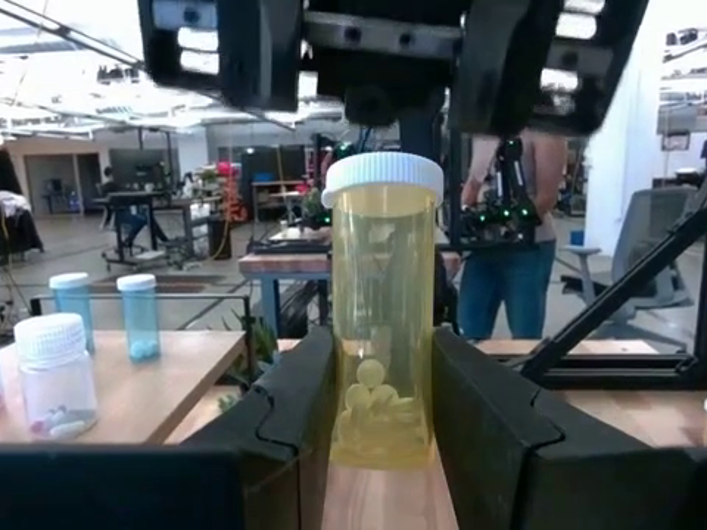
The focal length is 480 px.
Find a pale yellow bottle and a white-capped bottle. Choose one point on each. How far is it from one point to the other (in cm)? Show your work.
Pale yellow bottle: pixel (382, 193), depth ≈ 10.2 cm
White-capped bottle: pixel (58, 384), depth ≈ 25.9 cm
Gap in the image plane ≈ 18.3 cm
Depth gap = 25.9 − 10.2 = 15.7 cm
Distance = √(gap in the image plane² + depth gap²) = √(18.3² + 15.7²) = 24.1 cm
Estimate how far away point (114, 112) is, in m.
5.03
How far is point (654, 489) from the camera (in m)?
0.04
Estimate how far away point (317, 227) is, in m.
2.23
